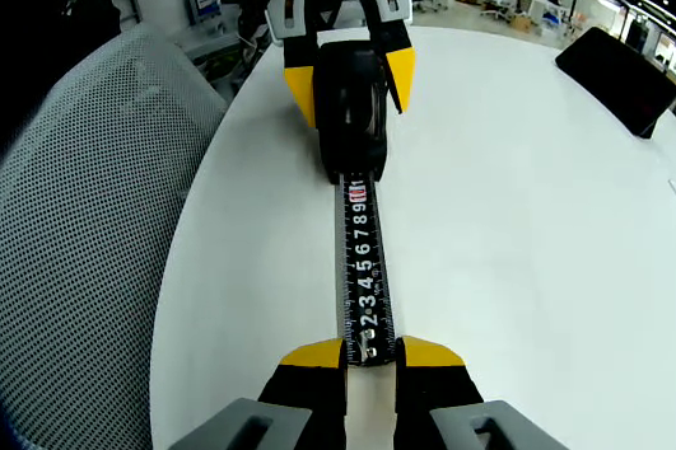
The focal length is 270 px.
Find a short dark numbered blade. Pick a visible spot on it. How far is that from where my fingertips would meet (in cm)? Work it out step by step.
Where the fingertips would meet: at (381, 328), depth ~ 12.5 cm
Short dark numbered blade: at (367, 305), depth ~ 12.7 cm
Forward = object depth - fingertip depth = 12.7 - 12.5 = 0.2 cm
Right of the fingertips ~ -0.7 cm
Down from the fingertips ~ -1.2 cm
Total distance = sqrt(forward**2 + right**2 + down**2) = sqrt(0.2**2 + (-0.7)**2 + (-1.2)**2) = 1.4 cm
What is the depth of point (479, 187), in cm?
17.8
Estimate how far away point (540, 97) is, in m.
0.253
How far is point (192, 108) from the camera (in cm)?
23.9
